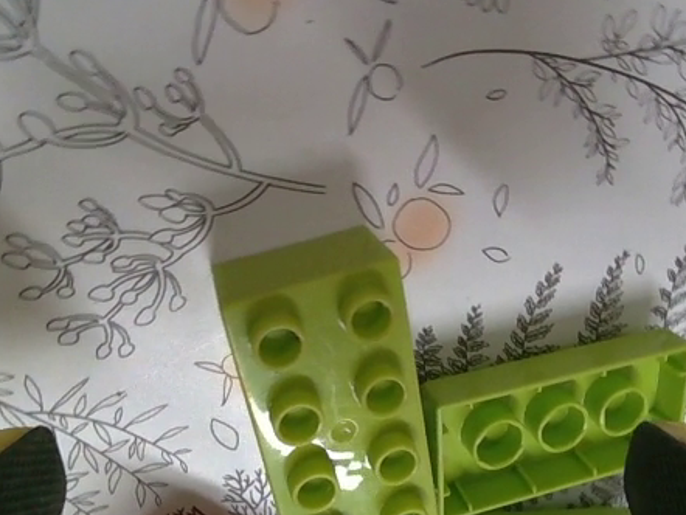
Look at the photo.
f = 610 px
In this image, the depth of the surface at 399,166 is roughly 11.9 centimeters.
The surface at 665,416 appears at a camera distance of 15.2 centimeters.
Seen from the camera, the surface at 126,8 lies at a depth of 9.6 centimeters.
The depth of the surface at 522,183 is 12.8 centimeters.
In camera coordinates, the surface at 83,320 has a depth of 11.3 centimeters.
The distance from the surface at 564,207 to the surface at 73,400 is 11.0 centimeters.
